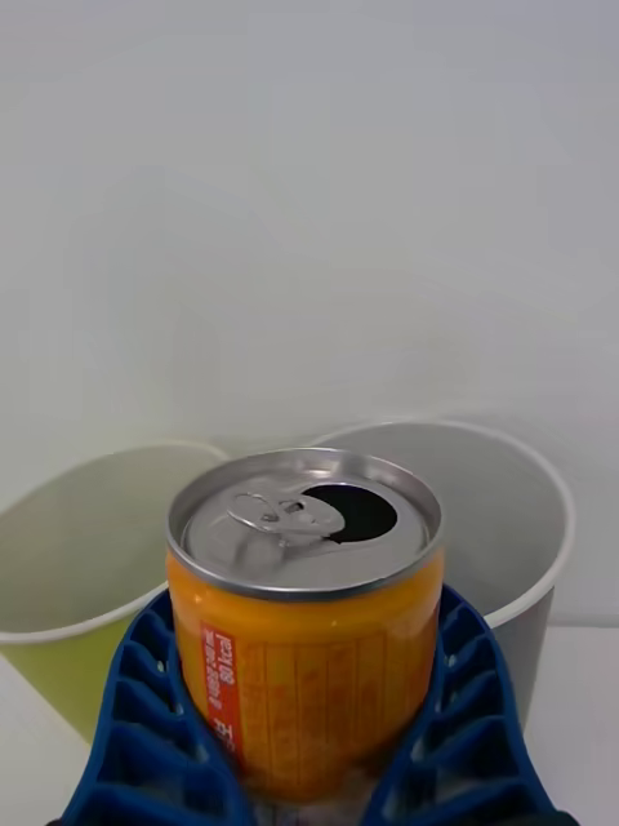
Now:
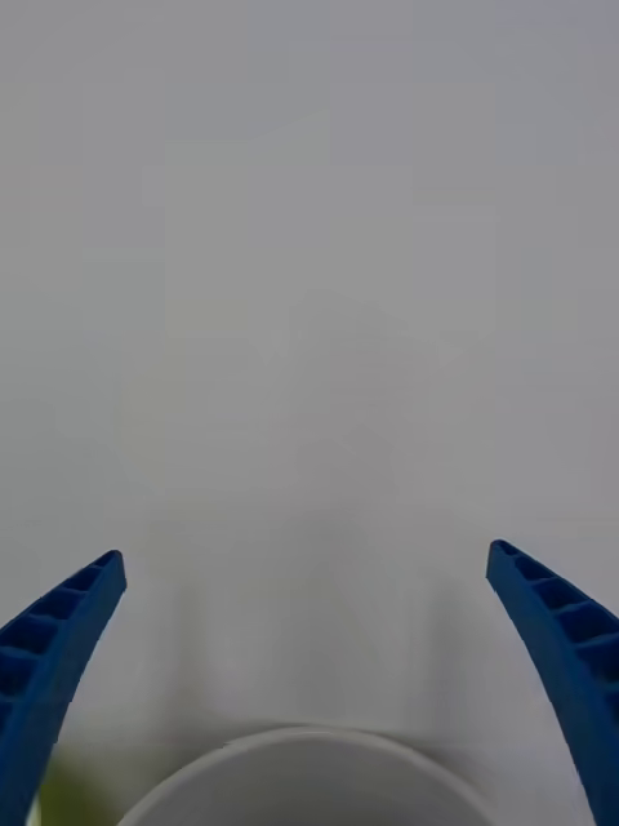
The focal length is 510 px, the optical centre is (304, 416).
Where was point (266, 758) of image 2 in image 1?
[361, 439]
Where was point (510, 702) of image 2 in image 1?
[515, 383]
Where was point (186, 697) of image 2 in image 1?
[308, 410]
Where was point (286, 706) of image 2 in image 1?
[371, 407]
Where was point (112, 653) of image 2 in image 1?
[261, 384]
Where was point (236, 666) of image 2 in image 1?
[337, 382]
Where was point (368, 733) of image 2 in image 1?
[425, 419]
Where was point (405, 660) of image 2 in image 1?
[442, 362]
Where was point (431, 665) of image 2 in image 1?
[459, 364]
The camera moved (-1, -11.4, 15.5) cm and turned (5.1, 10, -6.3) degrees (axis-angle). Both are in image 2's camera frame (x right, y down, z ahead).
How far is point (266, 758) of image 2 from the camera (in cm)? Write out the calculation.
Same point in image 1: (361, 439)
Lens distortion: small
Without the rotation = (361, 439) rotated by (-5.1, -10, 6.3) degrees = (267, 486)
Parallax in y = 486 - 758 = -272 px
Pixels from centre = 486 - 416 = 70 px
Depth = (focal length × move down - pixels from centre × move ahead) / parallax = (510 × (-11.4) - 70 × 15.5) / (-272) = (-5814 - 1085) / (-272) = -6899 / (-272) = 25.4 cm
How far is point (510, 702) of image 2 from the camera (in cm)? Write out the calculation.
Same point in image 1: (515, 383)
Lens distortion: small
Without the rotation = (515, 383) rotated by (-5.1, -10, 6.3) degrees = (417, 446)
Parallax in y = 446 - 702 = -256 px
Pixels from centre = 446 - 416 = 30 px
Depth = (focal length × move down - pixels from centre × move ahead) / parallax = (510 × (-11.4) - 30 × 15.5) / (-256) = (-5814 - 465) / (-256) = -6279 / (-256) = 24.5 cm
